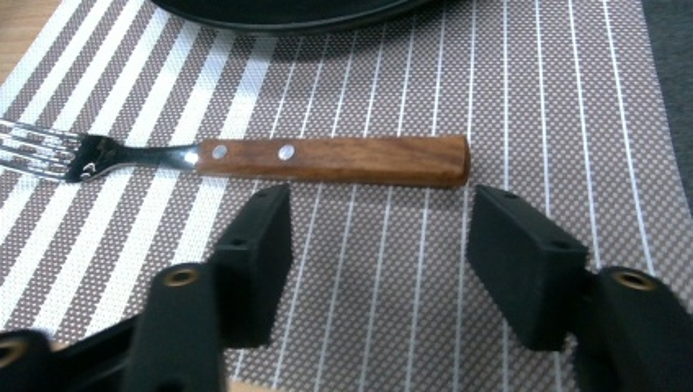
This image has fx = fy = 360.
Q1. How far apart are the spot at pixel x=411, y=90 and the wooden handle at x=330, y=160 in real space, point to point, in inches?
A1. Around 1.9 inches

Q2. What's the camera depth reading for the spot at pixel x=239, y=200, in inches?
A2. Around 5.3 inches

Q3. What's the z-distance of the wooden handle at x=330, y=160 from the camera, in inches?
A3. Around 4.7 inches

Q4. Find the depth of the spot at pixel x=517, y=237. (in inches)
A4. Around 2.9 inches

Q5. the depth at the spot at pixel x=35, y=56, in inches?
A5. Around 7.7 inches

